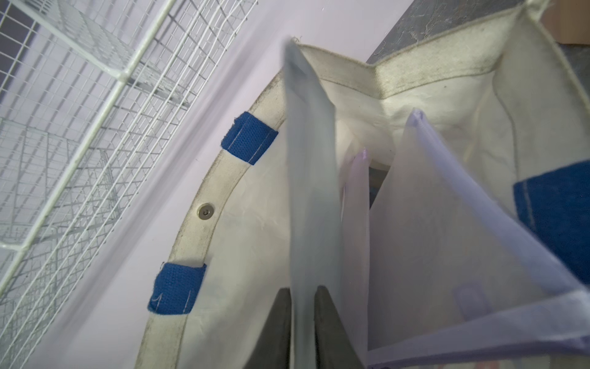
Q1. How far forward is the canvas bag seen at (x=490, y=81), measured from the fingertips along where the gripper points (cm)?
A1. 5.8 centimetres.

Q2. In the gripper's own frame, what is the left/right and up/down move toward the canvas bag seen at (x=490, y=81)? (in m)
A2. Right 0.104 metres, up 0.083 metres.

